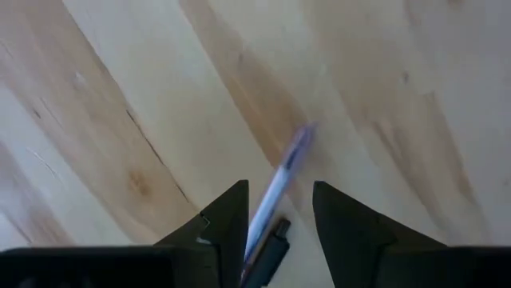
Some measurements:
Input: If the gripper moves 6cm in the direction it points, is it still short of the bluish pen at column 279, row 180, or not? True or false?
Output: false
